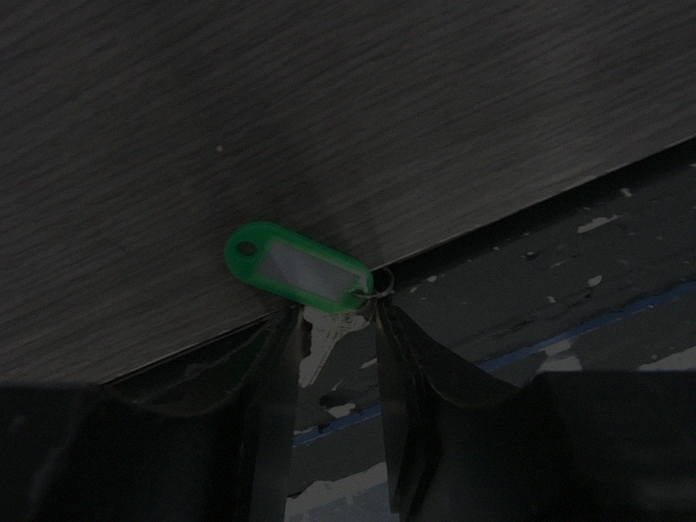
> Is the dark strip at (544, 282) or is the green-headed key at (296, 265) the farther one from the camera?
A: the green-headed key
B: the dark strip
B
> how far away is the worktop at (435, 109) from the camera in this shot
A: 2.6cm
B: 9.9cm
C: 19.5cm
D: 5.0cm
B
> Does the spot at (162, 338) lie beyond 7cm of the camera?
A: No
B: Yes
B
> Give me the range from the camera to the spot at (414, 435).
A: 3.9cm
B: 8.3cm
B
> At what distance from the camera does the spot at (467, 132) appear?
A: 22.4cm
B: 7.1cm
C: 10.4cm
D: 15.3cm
C
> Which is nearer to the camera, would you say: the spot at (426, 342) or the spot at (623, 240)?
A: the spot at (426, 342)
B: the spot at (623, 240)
A
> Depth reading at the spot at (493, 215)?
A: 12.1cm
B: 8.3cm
A
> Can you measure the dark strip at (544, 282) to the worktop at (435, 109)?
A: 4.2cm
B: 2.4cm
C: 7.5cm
C
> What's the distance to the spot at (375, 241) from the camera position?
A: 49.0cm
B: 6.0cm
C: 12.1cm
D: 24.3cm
C
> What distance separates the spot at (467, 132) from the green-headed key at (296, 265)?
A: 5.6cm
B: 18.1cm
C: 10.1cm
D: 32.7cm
A
